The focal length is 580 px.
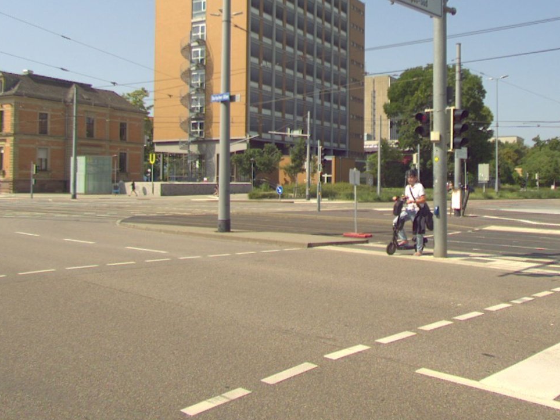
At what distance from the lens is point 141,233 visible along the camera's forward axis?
1723cm

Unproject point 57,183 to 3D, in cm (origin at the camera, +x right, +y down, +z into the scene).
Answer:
(-2673, -321, 7113)

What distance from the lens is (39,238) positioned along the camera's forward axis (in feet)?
50.5

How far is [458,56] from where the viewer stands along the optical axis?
25.6 meters

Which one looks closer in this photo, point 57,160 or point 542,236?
point 542,236

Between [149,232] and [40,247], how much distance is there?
5.21m

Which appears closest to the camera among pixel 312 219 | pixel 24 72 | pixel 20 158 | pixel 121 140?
pixel 312 219

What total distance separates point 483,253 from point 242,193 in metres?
59.9

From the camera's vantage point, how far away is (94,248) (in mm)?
12840

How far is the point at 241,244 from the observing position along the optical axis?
45.9ft

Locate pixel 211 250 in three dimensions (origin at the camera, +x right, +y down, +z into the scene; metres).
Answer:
(-1.42, 0.81, 12.30)

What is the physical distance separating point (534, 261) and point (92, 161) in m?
59.4

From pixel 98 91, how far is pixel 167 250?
73165mm

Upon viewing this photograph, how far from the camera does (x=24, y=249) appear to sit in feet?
40.6

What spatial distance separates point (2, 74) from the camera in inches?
2662

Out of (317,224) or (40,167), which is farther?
(40,167)

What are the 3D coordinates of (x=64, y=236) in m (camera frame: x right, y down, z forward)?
(-5.85, 0.67, 16.22)

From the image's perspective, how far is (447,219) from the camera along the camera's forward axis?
38.5 ft

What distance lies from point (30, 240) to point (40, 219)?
34.4ft

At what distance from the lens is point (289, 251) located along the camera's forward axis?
12.3m

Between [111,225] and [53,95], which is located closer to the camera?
[111,225]

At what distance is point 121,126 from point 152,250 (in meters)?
71.2

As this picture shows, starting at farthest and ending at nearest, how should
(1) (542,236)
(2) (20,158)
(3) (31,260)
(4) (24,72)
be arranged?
(4) (24,72) → (2) (20,158) → (1) (542,236) → (3) (31,260)
